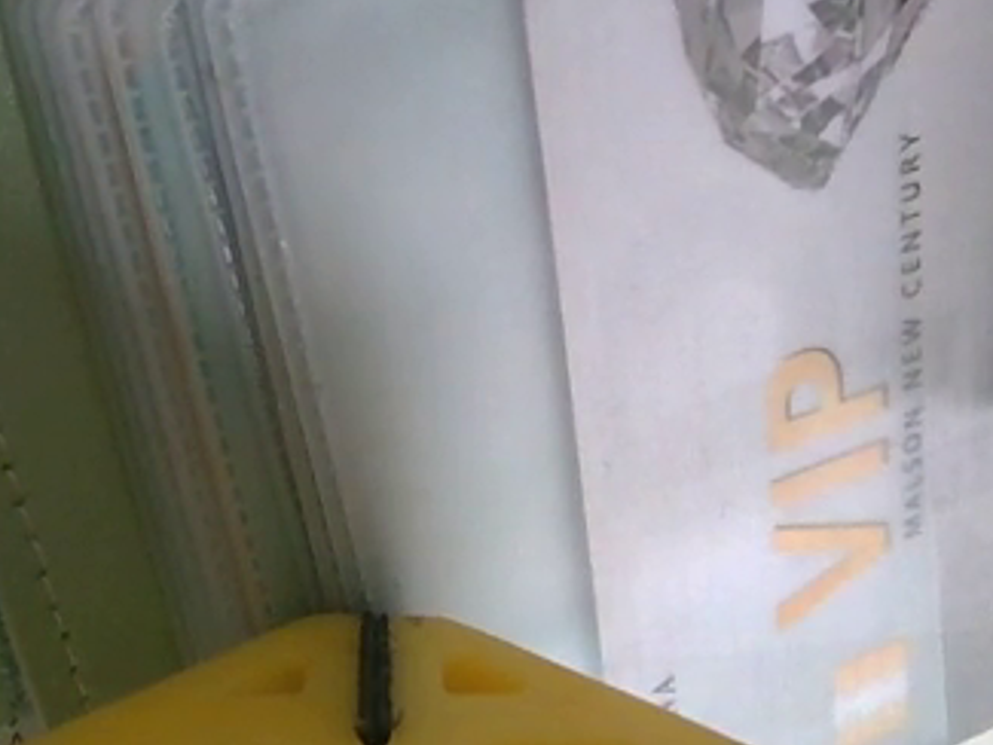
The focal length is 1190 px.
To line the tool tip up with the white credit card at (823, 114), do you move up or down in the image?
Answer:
up
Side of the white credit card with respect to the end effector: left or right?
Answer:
right
